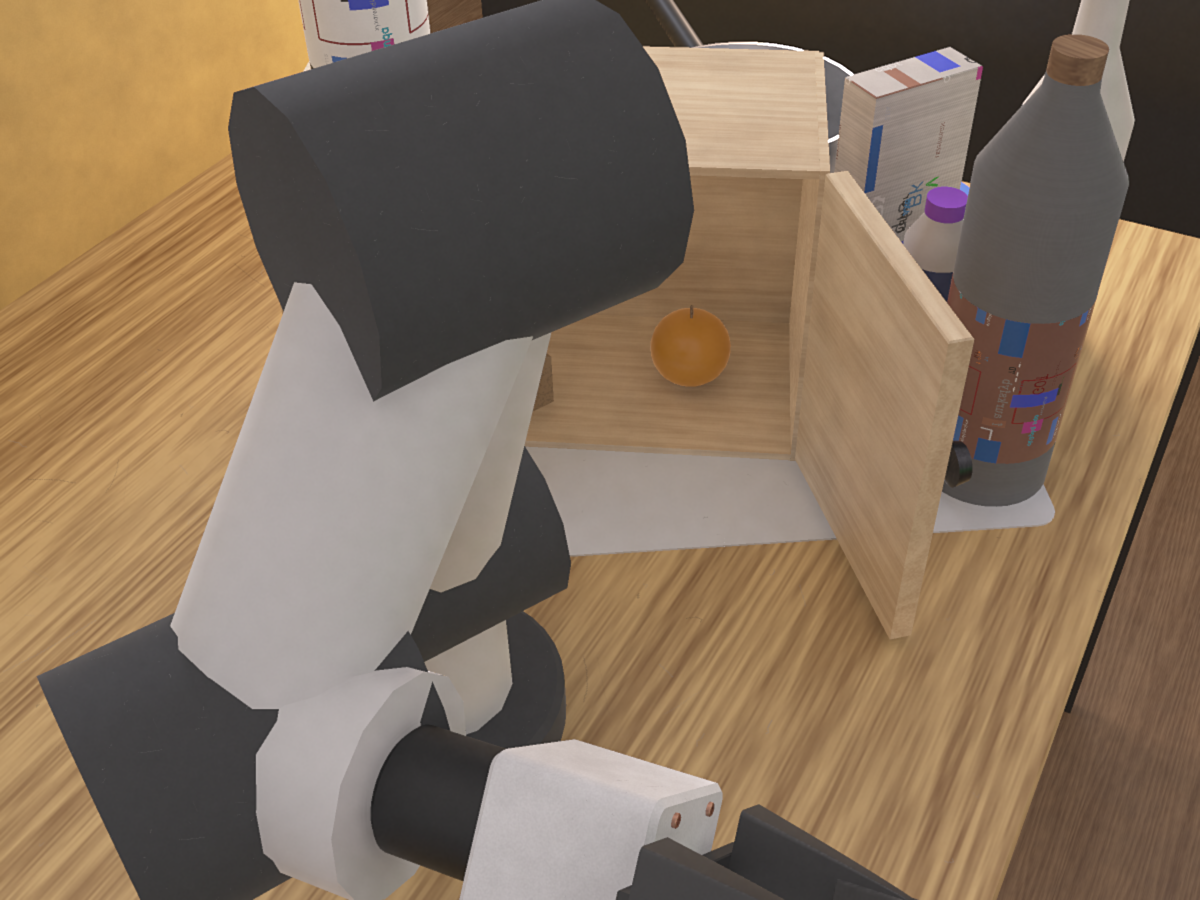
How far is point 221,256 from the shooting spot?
1147 mm

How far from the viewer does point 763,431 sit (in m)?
0.952

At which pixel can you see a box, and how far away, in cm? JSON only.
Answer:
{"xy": [908, 131], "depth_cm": 100.5}

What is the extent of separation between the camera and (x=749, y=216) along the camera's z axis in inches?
38.80

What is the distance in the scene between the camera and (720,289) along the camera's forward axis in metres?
1.032

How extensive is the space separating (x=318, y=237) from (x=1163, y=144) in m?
1.140

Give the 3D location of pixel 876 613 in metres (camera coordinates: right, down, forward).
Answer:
(0.173, 0.102, 0.826)

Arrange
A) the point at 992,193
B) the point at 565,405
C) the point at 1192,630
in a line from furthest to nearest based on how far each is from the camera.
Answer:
the point at 1192,630 > the point at 565,405 > the point at 992,193

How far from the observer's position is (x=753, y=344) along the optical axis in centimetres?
102.8

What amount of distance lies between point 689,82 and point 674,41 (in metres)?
0.347

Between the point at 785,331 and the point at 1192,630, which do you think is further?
the point at 1192,630

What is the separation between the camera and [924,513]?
739 mm

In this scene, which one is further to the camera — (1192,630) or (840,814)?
(1192,630)

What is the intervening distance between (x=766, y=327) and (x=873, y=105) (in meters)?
0.186

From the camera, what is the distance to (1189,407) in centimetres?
234.9

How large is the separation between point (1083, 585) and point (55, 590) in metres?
0.666

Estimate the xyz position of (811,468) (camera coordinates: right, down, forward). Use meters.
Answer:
(0.145, 0.013, 0.901)

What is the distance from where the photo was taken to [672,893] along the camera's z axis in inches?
14.70
